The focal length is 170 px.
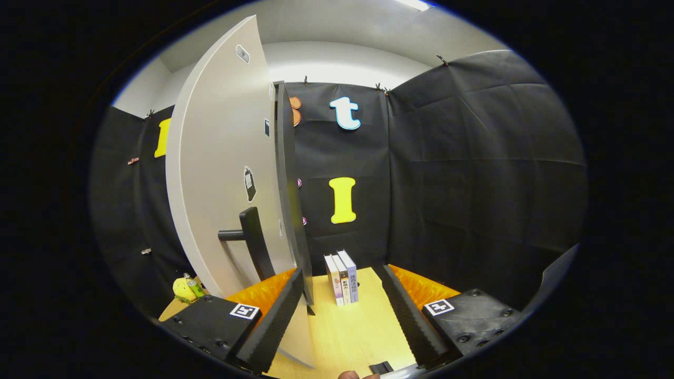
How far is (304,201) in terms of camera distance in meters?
1.068

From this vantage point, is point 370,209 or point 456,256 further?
point 370,209

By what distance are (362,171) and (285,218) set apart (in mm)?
802

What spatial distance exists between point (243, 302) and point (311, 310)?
701 mm

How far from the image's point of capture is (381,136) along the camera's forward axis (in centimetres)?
115.3

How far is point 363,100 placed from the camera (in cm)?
109.1

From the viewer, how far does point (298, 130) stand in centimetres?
100.7

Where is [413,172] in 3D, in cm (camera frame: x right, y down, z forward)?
(46.3, -17.4, 101.9)

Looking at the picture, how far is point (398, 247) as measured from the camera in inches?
46.13

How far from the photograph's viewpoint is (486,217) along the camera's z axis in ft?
1.899

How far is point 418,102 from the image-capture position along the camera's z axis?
0.858 m

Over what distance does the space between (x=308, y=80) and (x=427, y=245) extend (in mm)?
1544

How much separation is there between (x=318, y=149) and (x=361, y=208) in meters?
0.532

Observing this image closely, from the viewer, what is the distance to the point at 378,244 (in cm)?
123.3

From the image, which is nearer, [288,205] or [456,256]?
[288,205]

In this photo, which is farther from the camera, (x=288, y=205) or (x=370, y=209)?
(x=370, y=209)

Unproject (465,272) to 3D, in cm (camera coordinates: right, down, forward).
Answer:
(66.8, 47.0, 65.2)

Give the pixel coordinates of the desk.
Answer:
(358,331)

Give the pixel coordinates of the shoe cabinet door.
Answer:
[221, 173]
